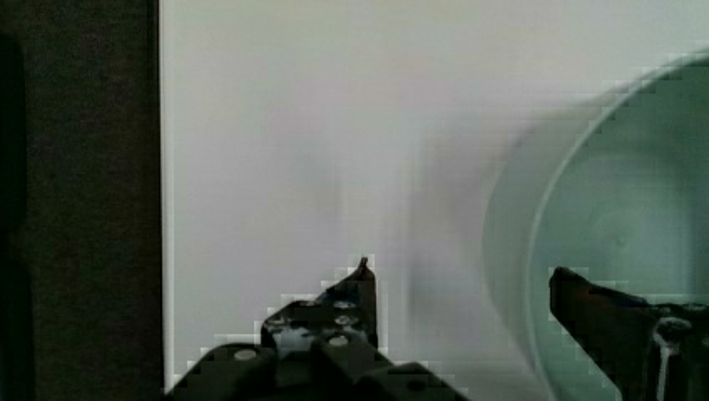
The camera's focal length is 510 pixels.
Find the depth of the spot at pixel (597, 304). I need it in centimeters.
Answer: 14.2cm.
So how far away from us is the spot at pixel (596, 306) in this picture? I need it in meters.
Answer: 0.144m.
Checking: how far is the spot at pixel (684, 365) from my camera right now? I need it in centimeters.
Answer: 10.4cm.
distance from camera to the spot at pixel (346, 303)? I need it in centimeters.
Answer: 13.3cm.
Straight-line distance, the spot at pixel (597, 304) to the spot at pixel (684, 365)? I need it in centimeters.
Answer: 3.9cm.
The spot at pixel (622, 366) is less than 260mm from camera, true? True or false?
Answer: True.
